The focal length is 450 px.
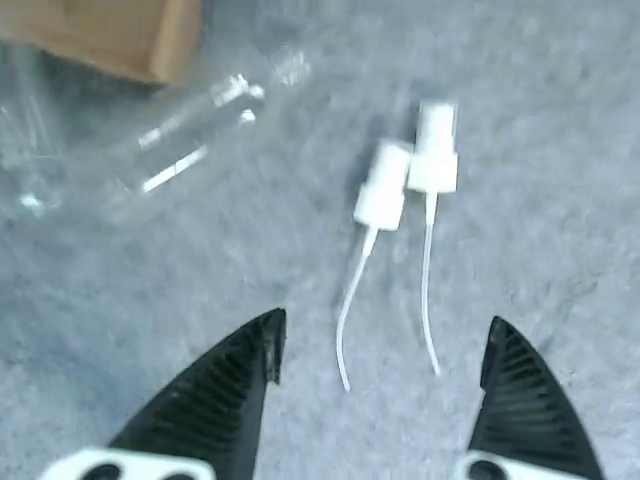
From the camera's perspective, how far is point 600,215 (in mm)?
241

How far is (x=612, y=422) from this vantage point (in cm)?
27.9

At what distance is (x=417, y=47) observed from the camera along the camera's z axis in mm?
215

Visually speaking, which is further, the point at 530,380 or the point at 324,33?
the point at 324,33

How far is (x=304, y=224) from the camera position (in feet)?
0.777

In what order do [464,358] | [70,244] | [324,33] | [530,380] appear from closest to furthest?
[530,380], [324,33], [70,244], [464,358]

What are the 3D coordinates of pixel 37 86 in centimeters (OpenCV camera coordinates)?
(-14.0, -7.3, 21.5)

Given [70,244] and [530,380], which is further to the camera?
[70,244]

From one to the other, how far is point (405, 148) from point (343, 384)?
140mm

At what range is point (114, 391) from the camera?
0.258 metres

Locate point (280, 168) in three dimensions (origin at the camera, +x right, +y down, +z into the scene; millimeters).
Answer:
(-26, -36, 228)

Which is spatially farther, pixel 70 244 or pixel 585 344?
pixel 585 344

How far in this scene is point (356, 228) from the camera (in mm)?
239

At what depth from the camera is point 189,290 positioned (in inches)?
9.60

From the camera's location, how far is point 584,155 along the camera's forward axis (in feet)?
0.760

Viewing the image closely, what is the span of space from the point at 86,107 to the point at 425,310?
0.667ft

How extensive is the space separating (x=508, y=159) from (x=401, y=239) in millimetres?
67

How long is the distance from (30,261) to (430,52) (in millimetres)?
230

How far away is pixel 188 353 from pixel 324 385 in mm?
80

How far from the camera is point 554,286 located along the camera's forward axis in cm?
25.2

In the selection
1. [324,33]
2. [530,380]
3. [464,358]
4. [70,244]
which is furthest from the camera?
[464,358]

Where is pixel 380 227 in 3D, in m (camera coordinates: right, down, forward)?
(0.026, -0.007, 0.239)

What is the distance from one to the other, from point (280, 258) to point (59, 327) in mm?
127
